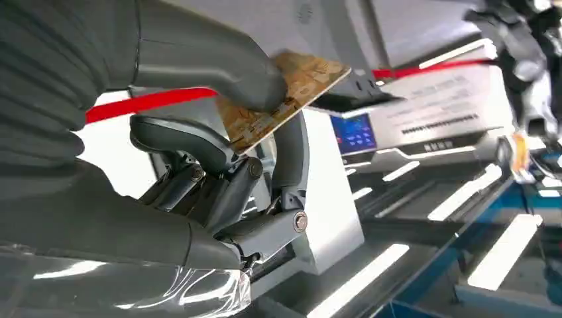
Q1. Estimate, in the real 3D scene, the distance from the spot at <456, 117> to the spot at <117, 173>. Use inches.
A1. It comes to 269.5in.

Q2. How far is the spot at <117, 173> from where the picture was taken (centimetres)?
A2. Looks like 273.3cm.

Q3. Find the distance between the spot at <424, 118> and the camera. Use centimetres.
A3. Its depth is about 708.4cm.

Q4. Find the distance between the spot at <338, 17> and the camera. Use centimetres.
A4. The camera is 133.3cm from the spot at <338, 17>.

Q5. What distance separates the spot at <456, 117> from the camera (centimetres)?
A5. I'd estimate 652.3cm.

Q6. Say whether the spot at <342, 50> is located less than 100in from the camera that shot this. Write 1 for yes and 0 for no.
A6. 1

